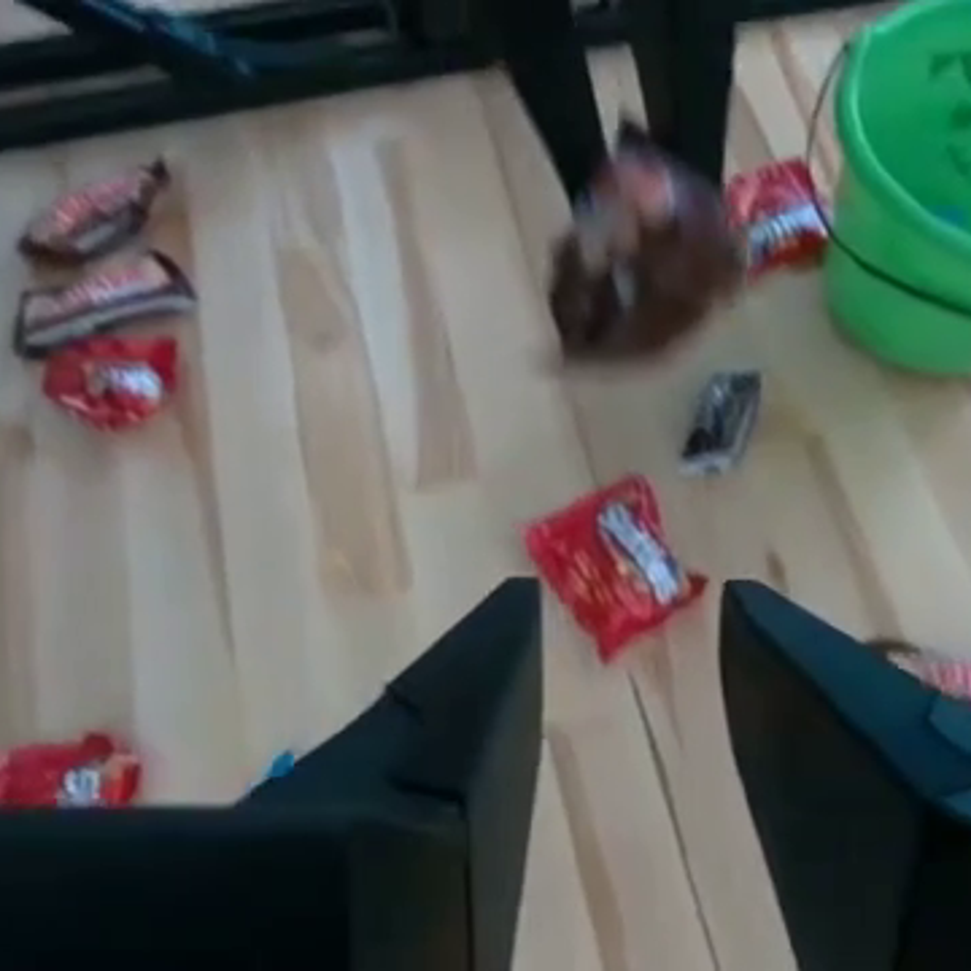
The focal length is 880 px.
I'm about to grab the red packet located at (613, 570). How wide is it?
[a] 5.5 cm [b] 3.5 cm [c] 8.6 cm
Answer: a
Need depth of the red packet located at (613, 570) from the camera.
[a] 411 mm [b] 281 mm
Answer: a
